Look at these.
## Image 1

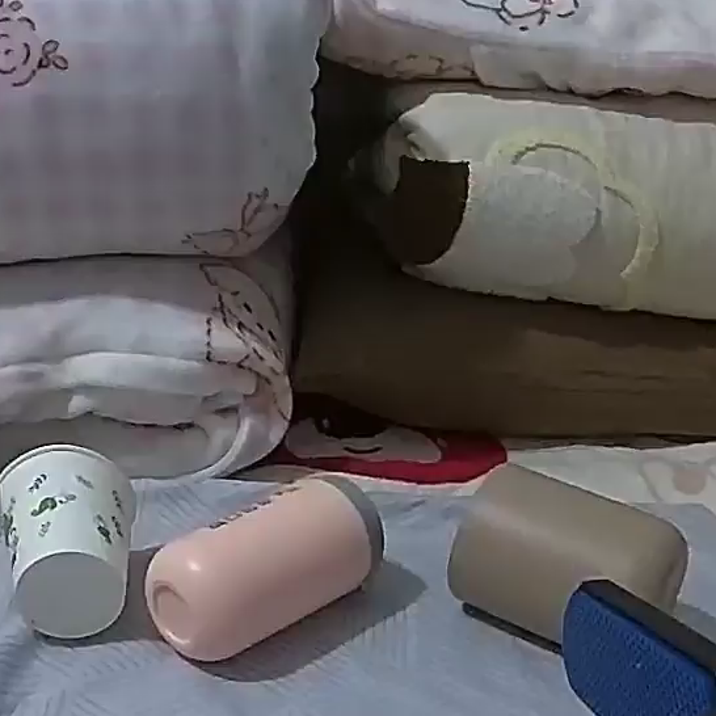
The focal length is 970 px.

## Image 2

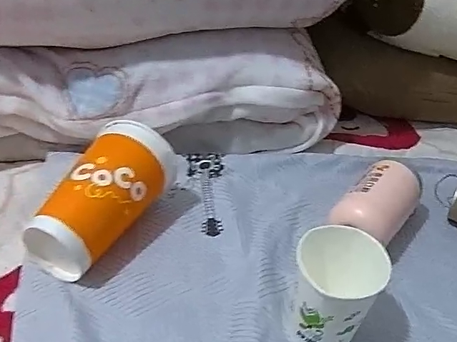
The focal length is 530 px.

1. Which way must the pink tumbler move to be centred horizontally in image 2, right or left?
left
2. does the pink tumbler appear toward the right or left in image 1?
left
